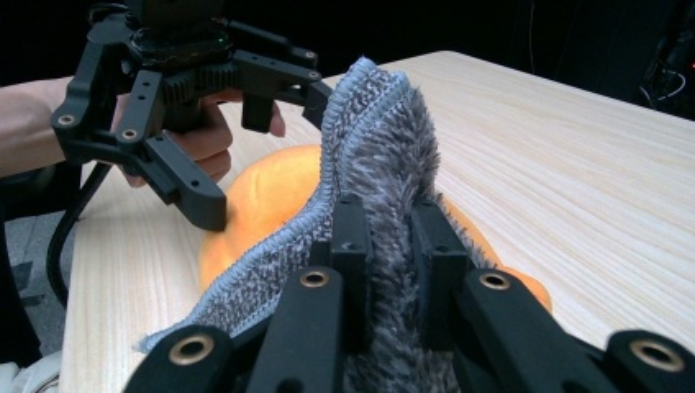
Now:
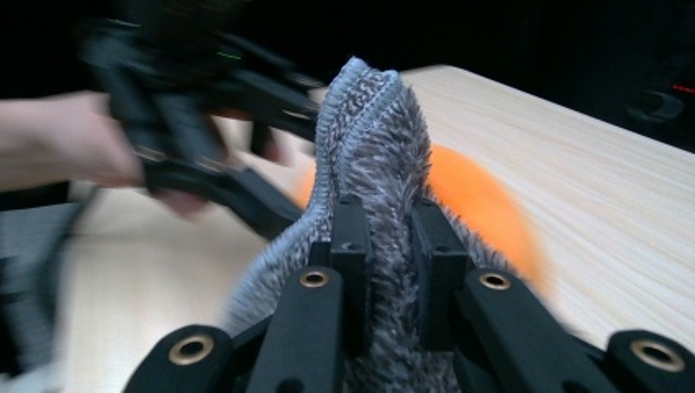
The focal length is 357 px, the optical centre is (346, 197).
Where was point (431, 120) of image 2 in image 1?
[428, 101]
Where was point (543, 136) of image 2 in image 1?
[539, 112]
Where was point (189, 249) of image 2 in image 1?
[191, 230]
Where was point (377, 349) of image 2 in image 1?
moved
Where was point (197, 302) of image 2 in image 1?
[200, 278]
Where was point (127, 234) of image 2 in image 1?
[131, 219]
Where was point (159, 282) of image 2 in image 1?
[163, 261]
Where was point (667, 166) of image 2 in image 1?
[665, 135]
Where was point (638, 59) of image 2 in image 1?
[642, 36]
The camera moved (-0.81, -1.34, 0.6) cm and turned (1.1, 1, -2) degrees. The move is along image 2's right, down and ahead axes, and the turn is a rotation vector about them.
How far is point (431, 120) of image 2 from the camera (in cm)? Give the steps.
Same point in image 1: (428, 101)
Lens distortion: small
With the camera's turn undone = (428, 101) rotated by (-1.1, -1, 2) degrees = (424, 111)
Parallax in y = 111 − 120 = -9 px, too small to triangulate
Estimated depth ≈ 47.0 cm
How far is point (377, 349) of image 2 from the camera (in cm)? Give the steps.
Same point in image 1: it moved, so can't triangulate
Estimated depth ≈ 7.8 cm
